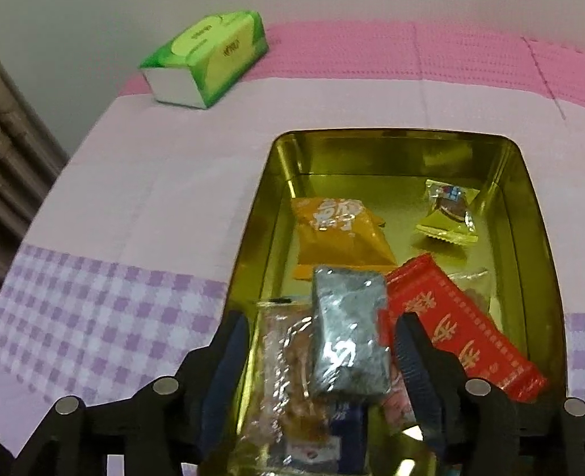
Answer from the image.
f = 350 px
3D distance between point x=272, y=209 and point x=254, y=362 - 108 mm
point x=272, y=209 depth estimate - 241 mm
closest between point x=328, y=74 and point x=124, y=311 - point x=124, y=311
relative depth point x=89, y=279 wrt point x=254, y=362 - 97 mm
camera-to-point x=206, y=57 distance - 330 mm
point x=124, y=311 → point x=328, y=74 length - 314 mm
